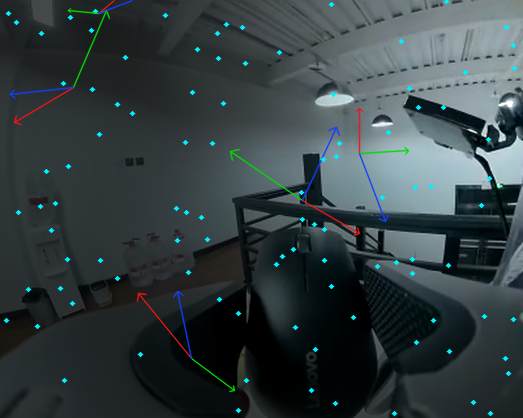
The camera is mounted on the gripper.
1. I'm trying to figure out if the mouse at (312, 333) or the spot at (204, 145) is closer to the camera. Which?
The mouse at (312, 333) is nearer.
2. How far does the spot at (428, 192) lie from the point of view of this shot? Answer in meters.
Approximately 3.65m.
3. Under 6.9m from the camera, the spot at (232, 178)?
Yes
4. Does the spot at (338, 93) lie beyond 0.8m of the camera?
Yes
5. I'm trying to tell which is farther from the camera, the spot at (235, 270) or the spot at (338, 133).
The spot at (338, 133) is more distant.
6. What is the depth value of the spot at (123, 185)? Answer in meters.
Approximately 2.05m.
